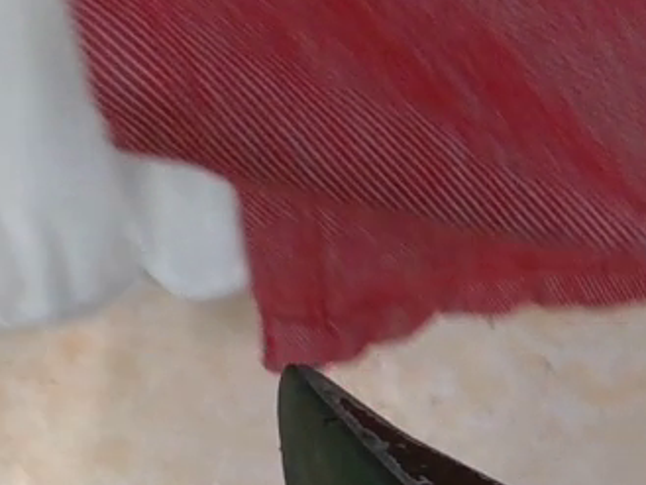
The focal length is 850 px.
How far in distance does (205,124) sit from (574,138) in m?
0.079

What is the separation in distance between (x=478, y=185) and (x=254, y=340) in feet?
0.666

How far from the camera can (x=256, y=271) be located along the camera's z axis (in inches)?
9.51

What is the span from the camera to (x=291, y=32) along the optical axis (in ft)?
0.589

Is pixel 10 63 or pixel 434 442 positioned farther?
pixel 434 442

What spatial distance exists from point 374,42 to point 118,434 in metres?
0.235

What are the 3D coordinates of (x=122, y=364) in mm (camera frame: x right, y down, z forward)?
(-87, 53, 362)

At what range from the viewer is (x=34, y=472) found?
0.349 m

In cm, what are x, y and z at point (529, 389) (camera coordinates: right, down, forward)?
(8.6, 6.4, 39.5)

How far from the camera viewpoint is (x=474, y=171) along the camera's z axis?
0.614ft

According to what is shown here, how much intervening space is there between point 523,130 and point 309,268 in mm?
75

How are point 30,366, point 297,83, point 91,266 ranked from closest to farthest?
1. point 297,83
2. point 91,266
3. point 30,366

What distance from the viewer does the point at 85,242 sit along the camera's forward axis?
22.2 cm

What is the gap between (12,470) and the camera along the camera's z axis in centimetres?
34.8

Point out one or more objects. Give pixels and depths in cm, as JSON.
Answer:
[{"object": "pillowcase", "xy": [572, 46], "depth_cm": 19.8}]

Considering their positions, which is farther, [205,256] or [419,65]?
[205,256]

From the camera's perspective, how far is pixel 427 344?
0.387 metres

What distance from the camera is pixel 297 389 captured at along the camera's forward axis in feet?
0.458
